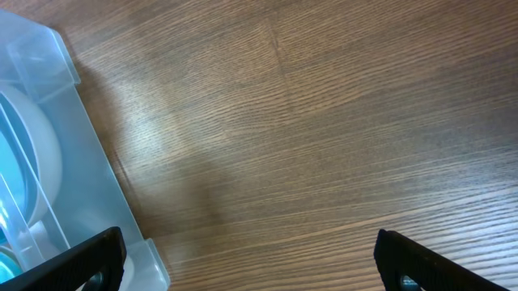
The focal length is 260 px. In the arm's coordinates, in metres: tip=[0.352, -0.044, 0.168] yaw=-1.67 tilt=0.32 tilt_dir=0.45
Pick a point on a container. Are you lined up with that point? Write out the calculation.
Container: pixel (76, 178)
Where the gripper would land: (287, 151)
Offset right in the image ≈ -0.212 m
Offset up in the image ≈ -0.027 m
Image right, in the arm's axes = (cos(yaw), sin(yaw)) = (cos(-1.67), sin(-1.67)) = (-0.099, -0.995)
Image up, in the arm's axes = (-sin(yaw), cos(yaw)) = (0.995, -0.099)
Move = offset right × image right + offset up × image up = -0.212 × (-0.099, -0.995) + (-0.027) × (0.995, -0.099) = (-0.006, 0.214) m
New position = tip + move = (0.352, -0.044) + (-0.006, 0.214) = (0.346, 0.170) m
Distance to move = √((-0.006)² + 0.214²) = 0.214 m
Lined up (within 0.02 m)? 0.214 ≥ 0.02, so no
